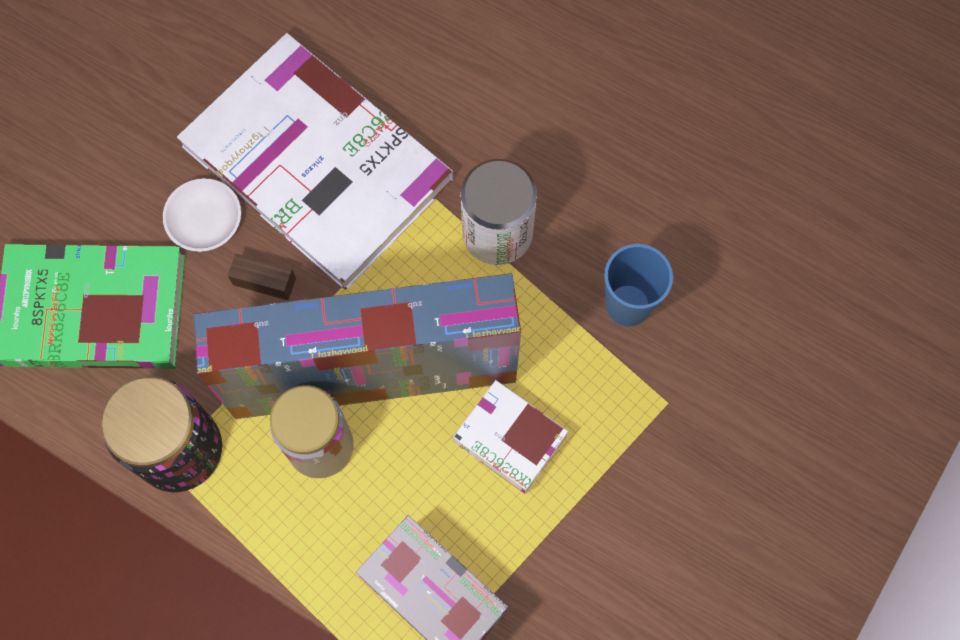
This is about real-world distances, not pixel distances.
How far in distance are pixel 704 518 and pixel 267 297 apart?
49.6 cm

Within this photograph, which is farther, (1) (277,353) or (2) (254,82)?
(2) (254,82)

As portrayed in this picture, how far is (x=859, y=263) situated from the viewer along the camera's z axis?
1338 mm

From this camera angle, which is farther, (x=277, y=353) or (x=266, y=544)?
(x=266, y=544)

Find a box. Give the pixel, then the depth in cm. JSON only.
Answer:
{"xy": [430, 586], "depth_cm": 116.7}

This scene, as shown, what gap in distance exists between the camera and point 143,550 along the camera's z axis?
78.74 inches

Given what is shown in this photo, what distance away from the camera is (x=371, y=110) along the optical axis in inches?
53.54

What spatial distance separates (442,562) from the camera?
117.4 cm

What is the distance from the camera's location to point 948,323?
4.326 feet

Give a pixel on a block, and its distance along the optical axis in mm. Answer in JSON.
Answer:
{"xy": [261, 276], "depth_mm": 1301}

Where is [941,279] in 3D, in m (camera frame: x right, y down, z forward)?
(0.479, -0.042, 1.333)

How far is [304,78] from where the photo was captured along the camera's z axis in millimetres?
1371

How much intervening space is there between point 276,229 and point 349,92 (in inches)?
6.55

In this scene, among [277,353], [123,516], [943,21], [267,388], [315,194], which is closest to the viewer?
[277,353]

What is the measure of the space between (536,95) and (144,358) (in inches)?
19.69

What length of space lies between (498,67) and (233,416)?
0.476 meters

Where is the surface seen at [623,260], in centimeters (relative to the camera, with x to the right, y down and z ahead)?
(14.2, -5.9, 126.6)

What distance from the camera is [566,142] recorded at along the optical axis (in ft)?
4.523

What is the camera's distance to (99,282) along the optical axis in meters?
1.305
